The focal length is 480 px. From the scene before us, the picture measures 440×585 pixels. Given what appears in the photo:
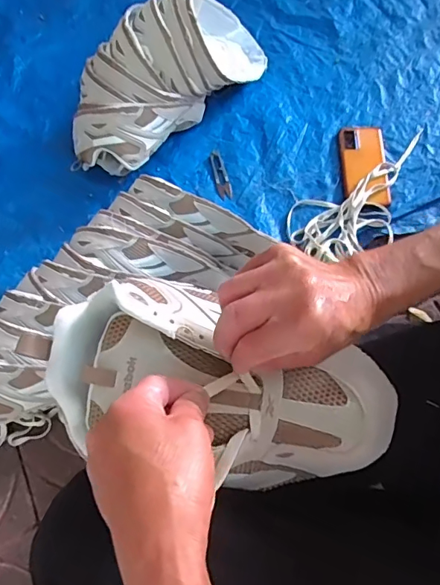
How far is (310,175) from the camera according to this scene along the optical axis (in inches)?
33.37

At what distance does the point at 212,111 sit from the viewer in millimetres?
883

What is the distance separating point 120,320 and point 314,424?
0.152m

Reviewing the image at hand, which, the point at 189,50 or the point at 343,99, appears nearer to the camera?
the point at 189,50

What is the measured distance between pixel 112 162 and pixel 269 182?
0.924 feet

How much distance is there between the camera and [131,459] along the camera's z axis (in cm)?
22.4

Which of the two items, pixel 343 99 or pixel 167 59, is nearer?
pixel 167 59

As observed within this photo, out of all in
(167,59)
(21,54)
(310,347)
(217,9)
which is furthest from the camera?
(21,54)

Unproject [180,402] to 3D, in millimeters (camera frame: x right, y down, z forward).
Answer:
(-23, 63, 277)

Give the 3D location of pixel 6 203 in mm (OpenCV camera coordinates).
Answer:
(-383, -160, 838)

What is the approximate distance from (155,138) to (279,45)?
37.3cm

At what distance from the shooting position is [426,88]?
2.974 ft

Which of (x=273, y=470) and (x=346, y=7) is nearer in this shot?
(x=273, y=470)

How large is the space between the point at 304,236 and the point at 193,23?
379mm

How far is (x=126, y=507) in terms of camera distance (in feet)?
0.707

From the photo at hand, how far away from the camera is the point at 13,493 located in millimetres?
668

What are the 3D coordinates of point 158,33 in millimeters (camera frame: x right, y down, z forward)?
(-96, -408, 732)

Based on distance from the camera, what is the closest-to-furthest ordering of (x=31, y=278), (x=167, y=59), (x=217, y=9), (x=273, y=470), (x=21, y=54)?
1. (x=273, y=470)
2. (x=31, y=278)
3. (x=167, y=59)
4. (x=217, y=9)
5. (x=21, y=54)

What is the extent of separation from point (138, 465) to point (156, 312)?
0.126 metres

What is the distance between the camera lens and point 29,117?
0.921m

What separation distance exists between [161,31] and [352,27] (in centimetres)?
45.3

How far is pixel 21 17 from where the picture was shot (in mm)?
999

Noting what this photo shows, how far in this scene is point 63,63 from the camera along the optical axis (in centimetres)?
98.9
